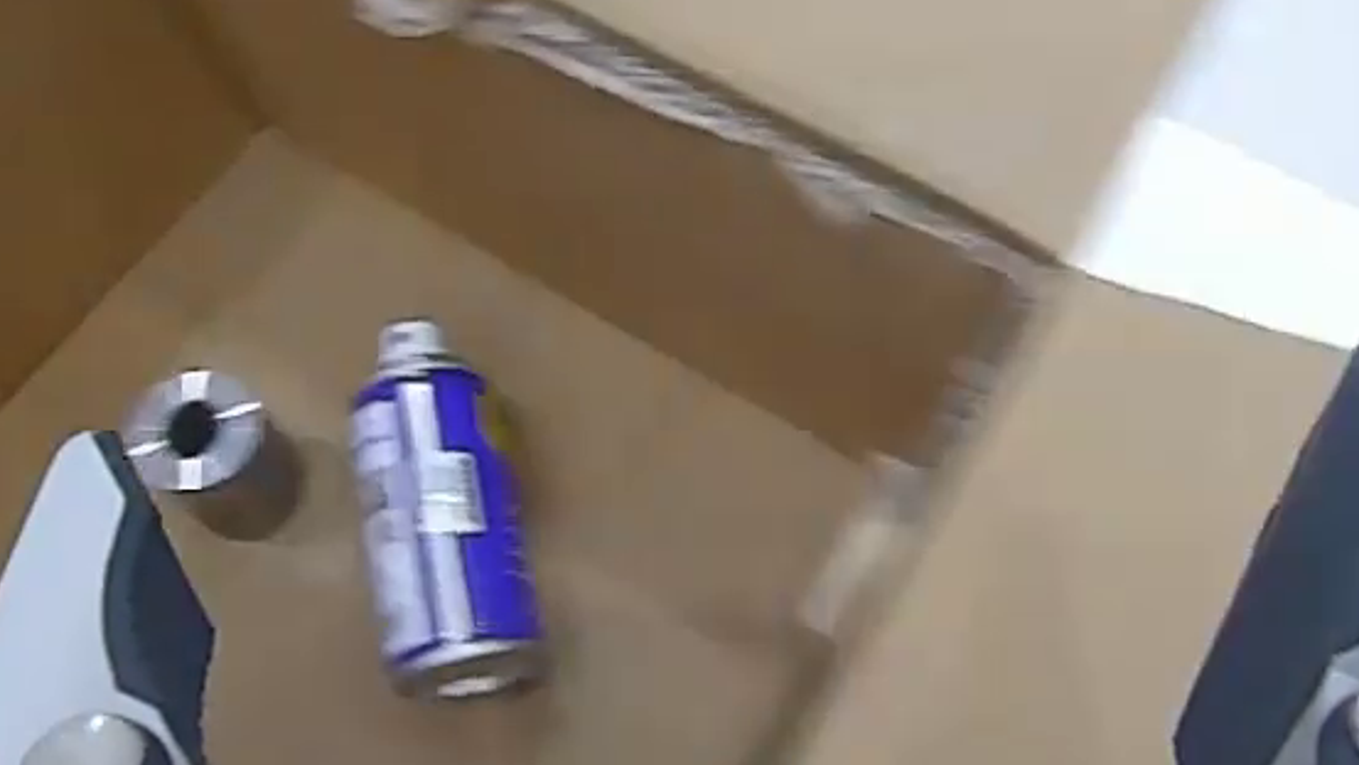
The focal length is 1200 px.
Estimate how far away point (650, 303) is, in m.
0.382
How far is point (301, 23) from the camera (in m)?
0.358
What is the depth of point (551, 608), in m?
0.371
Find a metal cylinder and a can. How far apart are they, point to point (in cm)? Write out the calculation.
Metal cylinder: pixel (205, 443), depth: about 36.2 cm
Can: pixel (446, 525), depth: about 34.3 cm
Offset across the image: about 8.2 cm
Depth offset = 36.2 - 34.3 = 1.9 cm
Total distance = sqrt(offset across the image^2 + depth offset^2) = sqrt(8.2^2 + 1.9^2) = 8.4 cm
